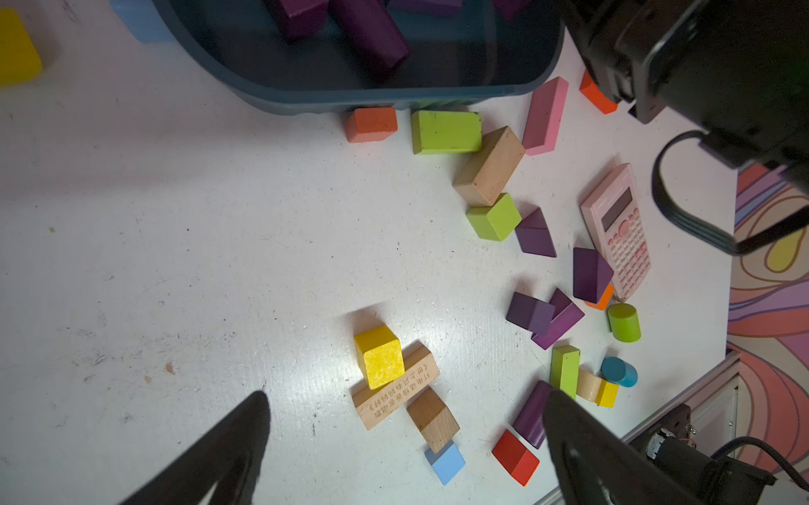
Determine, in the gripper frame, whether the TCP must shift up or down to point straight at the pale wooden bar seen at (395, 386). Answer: down
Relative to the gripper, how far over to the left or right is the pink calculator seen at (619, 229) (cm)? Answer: 25.1 to the right
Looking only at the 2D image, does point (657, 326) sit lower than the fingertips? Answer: no
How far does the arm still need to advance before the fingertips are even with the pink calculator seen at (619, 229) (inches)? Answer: 9.6
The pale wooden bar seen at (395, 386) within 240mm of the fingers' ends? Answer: yes
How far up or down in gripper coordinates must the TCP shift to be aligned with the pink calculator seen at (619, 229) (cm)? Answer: 4.3 down
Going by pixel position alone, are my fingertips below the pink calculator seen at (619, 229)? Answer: yes
